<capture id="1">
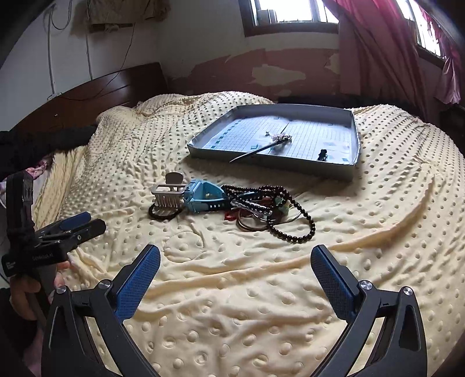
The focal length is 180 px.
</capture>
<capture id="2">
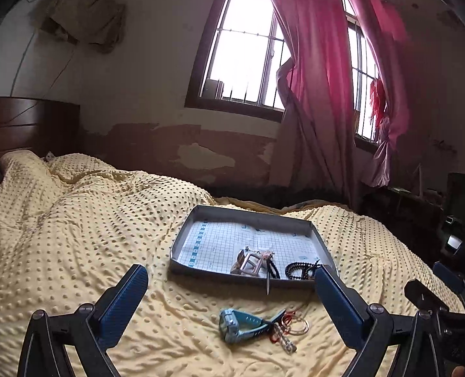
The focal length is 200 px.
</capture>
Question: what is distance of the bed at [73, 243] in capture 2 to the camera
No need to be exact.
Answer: about 28 cm

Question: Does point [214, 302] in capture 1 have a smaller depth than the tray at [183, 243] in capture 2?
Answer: yes

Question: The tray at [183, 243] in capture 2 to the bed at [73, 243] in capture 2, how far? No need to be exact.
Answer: about 25 cm

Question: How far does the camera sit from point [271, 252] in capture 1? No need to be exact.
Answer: about 17 cm

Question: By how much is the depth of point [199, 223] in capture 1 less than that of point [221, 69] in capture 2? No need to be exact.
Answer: 104 cm

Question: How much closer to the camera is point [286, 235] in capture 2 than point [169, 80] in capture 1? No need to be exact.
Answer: 84 cm

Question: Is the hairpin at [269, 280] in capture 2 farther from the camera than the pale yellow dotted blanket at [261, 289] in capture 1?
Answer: yes

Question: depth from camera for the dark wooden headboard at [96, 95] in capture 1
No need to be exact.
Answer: about 86 cm

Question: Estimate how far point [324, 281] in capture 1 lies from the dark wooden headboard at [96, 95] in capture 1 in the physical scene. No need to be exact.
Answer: about 152 cm

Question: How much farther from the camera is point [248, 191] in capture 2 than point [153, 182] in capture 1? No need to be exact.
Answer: 100 cm

